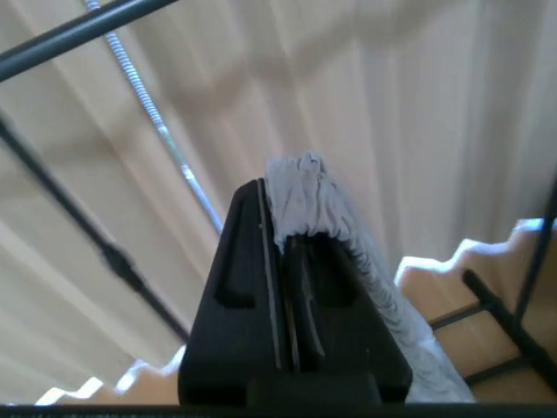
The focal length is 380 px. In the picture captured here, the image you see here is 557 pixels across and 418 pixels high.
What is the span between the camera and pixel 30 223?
78.0 cm

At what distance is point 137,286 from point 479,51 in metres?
0.78

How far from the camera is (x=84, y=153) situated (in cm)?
70.9

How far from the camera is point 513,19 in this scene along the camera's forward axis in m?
0.76

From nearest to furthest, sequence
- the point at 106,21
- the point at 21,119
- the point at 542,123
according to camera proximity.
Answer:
1. the point at 106,21
2. the point at 21,119
3. the point at 542,123

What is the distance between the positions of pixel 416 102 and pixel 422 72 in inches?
2.76

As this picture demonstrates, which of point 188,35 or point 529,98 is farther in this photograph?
point 529,98

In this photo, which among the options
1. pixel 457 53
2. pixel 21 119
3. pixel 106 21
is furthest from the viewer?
pixel 457 53

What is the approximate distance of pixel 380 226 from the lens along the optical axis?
3.485 ft

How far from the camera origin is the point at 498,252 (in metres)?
1.26

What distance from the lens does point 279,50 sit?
70.5 cm

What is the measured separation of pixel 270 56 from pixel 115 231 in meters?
0.50

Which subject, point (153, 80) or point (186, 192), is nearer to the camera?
point (153, 80)

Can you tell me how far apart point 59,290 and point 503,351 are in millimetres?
1226

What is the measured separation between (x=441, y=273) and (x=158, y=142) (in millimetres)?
1003

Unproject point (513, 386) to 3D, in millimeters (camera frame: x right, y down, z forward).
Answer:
(607, 461, 1033)

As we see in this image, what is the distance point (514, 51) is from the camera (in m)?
0.81

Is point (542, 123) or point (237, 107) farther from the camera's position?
point (542, 123)

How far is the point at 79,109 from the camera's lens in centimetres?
67.0

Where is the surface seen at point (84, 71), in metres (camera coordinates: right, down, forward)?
(-0.338, -0.239, 0.622)

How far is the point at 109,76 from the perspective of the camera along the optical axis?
0.61m

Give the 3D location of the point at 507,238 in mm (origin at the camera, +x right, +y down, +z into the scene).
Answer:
(715, 93, 1249)

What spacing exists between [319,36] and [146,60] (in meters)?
0.31
